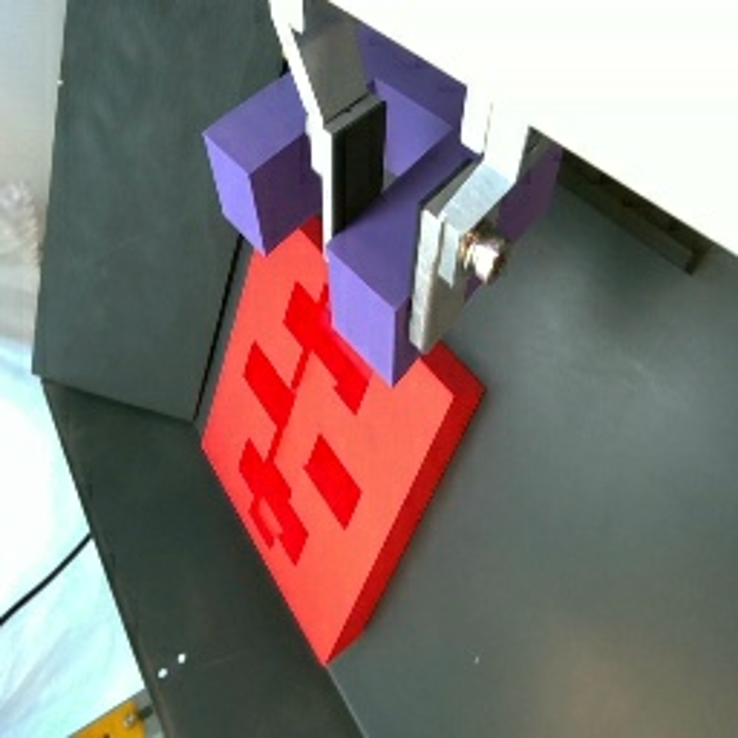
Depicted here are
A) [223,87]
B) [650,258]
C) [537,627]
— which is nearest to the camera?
[650,258]

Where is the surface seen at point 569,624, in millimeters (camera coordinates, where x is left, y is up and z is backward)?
(-147, -133, -316)

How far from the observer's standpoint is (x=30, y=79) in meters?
0.82

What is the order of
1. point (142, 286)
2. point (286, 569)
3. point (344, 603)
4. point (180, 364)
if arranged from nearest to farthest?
point (344, 603)
point (286, 569)
point (142, 286)
point (180, 364)

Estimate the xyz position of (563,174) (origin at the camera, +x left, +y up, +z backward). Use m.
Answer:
(-0.118, 0.086, -0.260)

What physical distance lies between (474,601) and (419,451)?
113mm

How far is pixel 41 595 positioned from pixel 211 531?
182mm

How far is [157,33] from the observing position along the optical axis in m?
0.45

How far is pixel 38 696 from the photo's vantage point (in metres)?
0.46

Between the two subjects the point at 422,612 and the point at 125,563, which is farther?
the point at 125,563

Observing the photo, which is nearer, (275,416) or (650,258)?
(650,258)

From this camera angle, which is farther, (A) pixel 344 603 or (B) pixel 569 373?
(A) pixel 344 603

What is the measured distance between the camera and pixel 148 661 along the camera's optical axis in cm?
43.6

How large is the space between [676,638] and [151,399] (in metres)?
0.58

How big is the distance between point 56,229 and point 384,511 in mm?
448

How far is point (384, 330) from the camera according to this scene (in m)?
0.14

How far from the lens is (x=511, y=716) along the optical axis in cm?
34.6

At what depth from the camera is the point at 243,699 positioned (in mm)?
438

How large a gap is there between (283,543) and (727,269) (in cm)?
37.5

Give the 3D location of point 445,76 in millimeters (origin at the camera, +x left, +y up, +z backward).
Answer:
(-37, 98, -197)

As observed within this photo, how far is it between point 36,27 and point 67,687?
83.7 centimetres

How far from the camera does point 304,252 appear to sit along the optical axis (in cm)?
39.2

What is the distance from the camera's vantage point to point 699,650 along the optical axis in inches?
10.58
